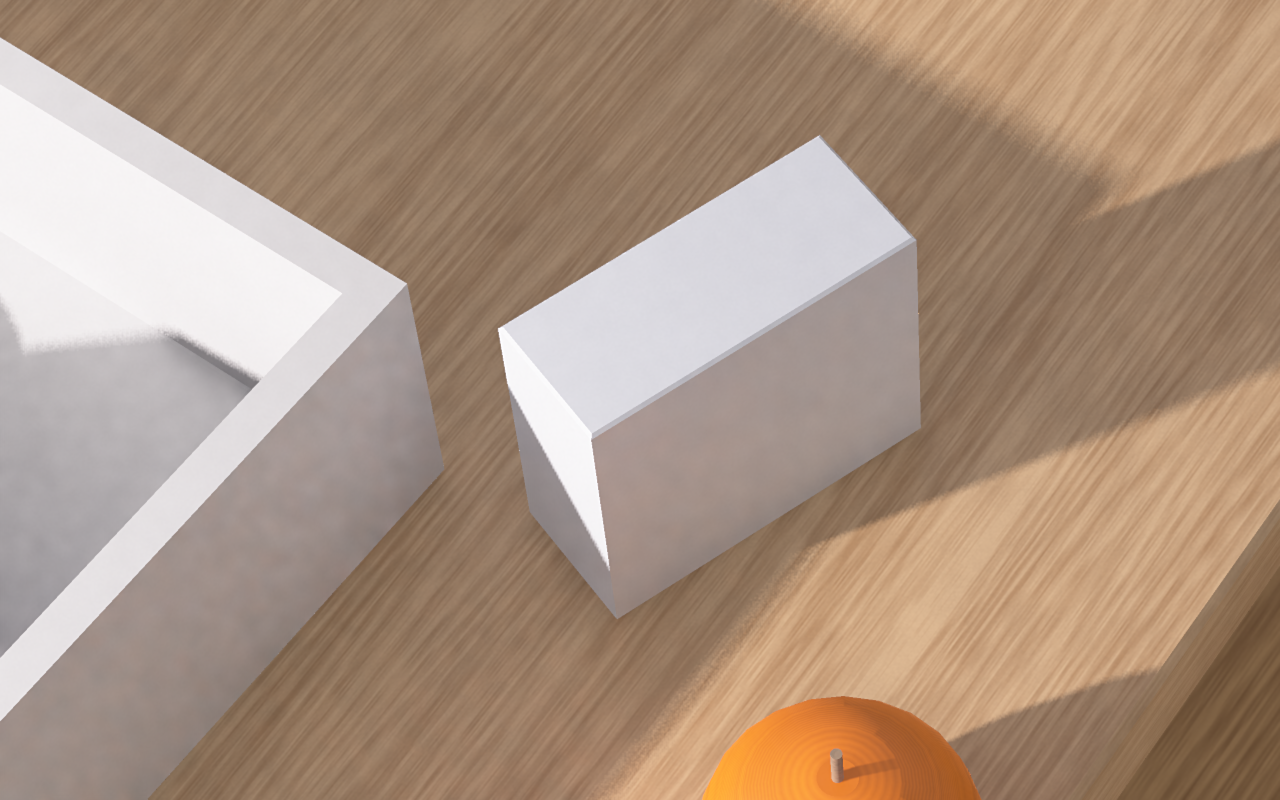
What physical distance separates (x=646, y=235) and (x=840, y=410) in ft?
0.291

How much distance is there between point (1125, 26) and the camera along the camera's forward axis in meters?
1.018

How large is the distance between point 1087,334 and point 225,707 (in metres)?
0.218

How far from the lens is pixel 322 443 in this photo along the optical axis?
902 millimetres

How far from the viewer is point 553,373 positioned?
0.881 meters

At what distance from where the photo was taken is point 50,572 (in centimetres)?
94.8

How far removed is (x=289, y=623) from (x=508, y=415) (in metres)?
0.075

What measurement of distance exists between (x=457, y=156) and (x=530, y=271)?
0.130 feet

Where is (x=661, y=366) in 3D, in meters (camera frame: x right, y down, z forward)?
(0.005, -0.007, 0.880)

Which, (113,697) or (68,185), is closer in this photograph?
(113,697)

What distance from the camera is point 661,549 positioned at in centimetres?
92.4

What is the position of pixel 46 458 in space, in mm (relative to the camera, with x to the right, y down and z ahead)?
(-138, 14, 966)

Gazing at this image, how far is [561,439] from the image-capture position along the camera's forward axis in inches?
35.16

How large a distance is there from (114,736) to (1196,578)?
0.243 metres

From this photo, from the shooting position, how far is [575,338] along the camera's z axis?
0.886 metres

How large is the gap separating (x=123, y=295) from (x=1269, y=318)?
269mm

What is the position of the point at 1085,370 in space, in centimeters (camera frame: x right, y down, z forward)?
(10.3, -0.7, 96.4)

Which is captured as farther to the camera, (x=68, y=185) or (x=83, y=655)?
(x=68, y=185)

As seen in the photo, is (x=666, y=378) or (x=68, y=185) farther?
(x=68, y=185)

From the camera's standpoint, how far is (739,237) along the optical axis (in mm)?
897

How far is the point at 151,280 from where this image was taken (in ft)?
3.160
